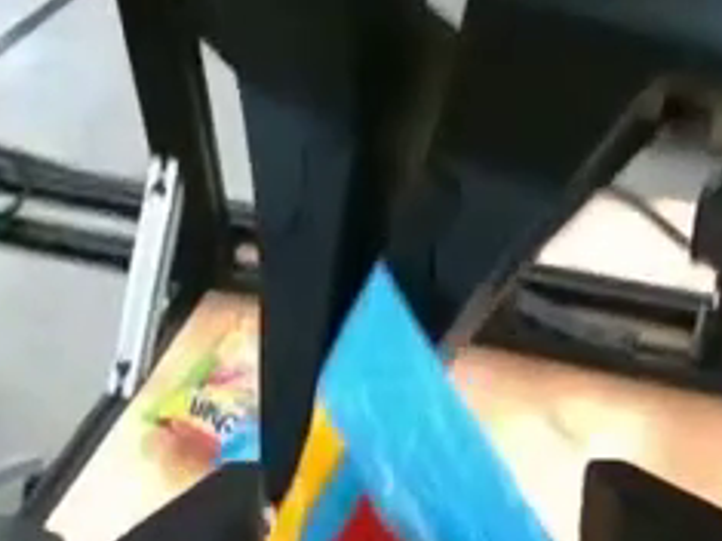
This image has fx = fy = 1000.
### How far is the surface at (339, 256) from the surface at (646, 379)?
My estimate is 52.8 centimeters.

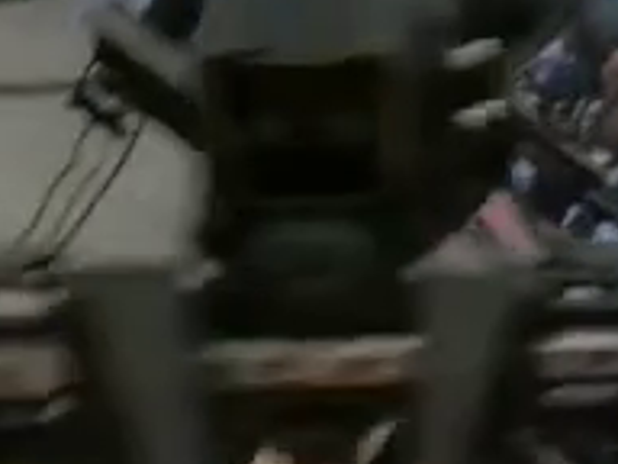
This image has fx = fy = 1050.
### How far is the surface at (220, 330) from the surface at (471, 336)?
My estimate is 6.3 centimeters.

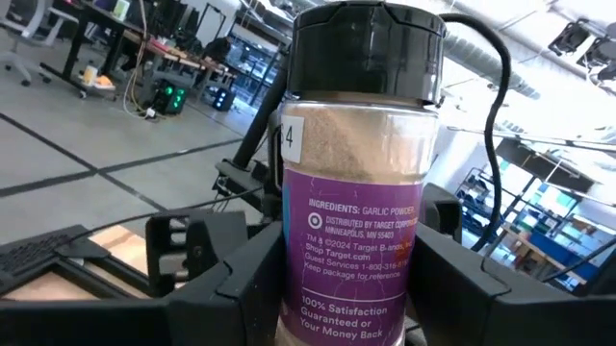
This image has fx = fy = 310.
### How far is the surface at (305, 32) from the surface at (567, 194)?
My estimate is 539.2 centimeters.

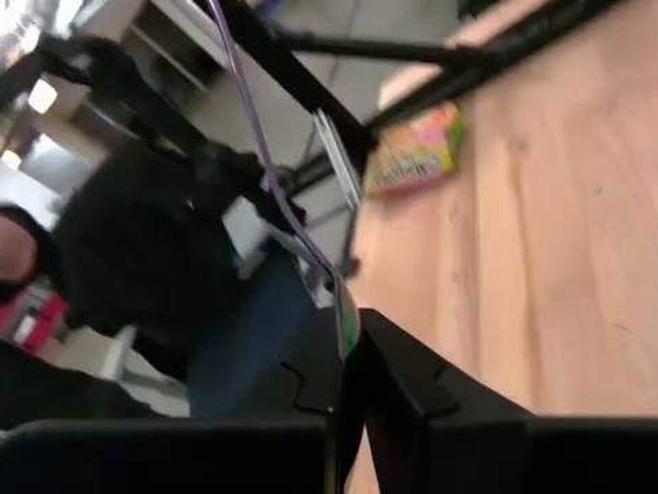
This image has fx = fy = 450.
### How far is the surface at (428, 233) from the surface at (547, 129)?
My estimate is 16.0 centimeters.

